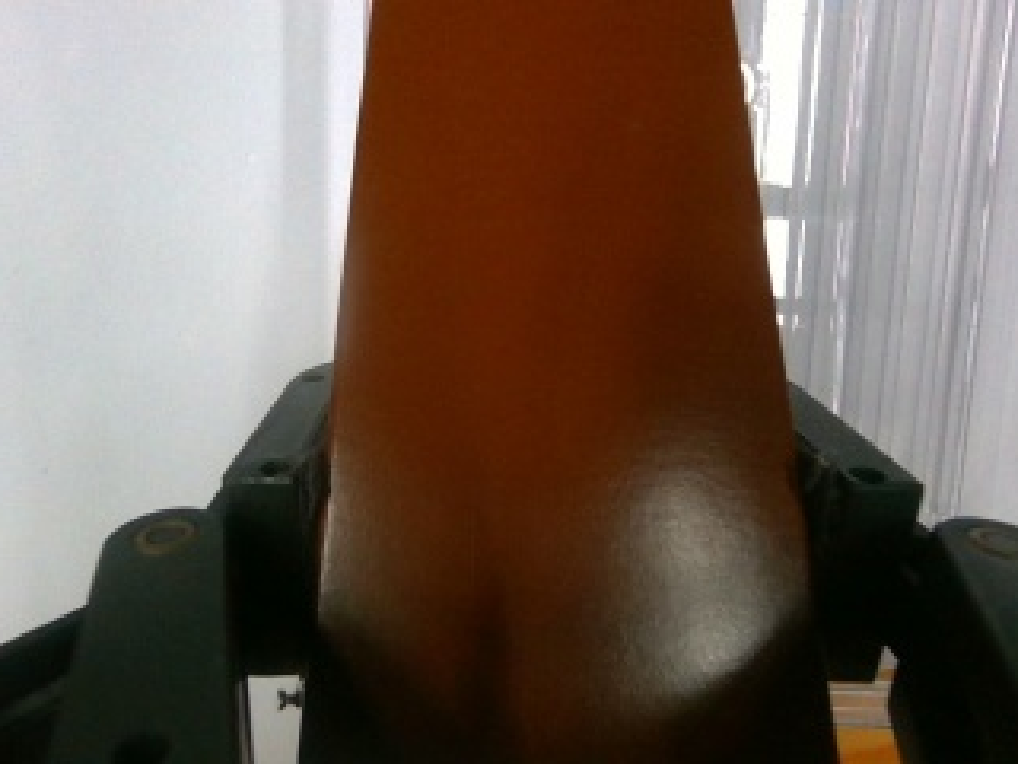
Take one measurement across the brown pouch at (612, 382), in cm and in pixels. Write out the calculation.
True span: about 4.8 cm
Edge pixels: (335, 382), (784, 382)
Span in pixels = 784 - 335 = 449 px
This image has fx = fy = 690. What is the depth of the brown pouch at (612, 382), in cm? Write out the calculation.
Distance from the camera = focal length * true span / span in pixels = 690 * 4.8 / 449 = 7.4 cm
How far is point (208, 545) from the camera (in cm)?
6.8
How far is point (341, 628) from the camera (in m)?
0.073
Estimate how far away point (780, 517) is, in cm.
7.2
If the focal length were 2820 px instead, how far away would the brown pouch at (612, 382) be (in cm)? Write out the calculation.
Distance from the camera = focal length * true span / span in pixels = 2820 * 4.8 / 449 = 30.1 cm
